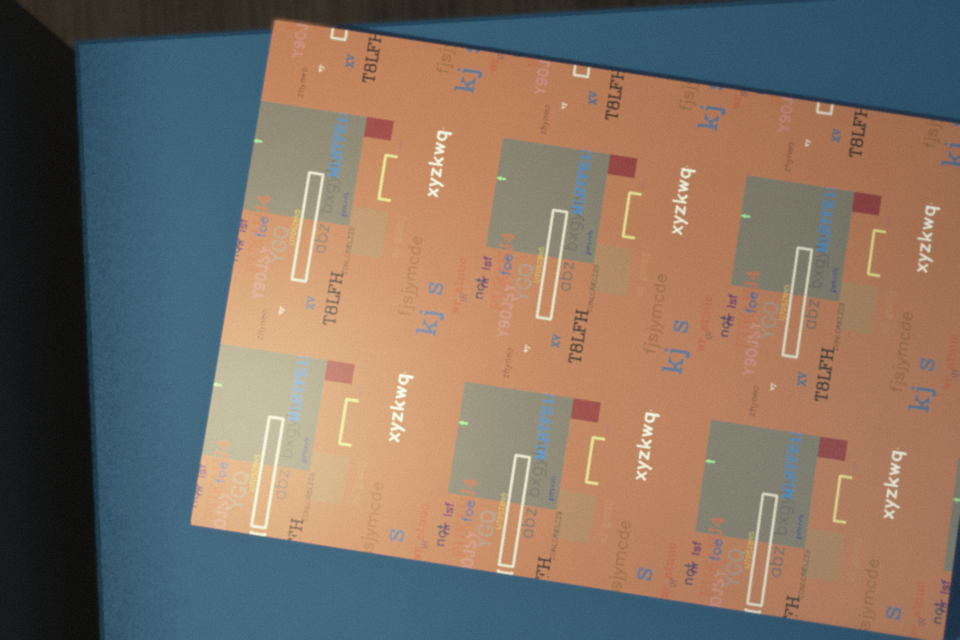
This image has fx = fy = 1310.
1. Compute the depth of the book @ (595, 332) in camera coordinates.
379mm
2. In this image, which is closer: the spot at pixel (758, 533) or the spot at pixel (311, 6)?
the spot at pixel (758, 533)
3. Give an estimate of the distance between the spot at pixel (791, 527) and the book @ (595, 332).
79mm
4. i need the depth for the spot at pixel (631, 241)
381mm
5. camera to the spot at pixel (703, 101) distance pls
383mm
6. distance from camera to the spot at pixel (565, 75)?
383mm
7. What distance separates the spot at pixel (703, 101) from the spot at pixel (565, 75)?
41mm
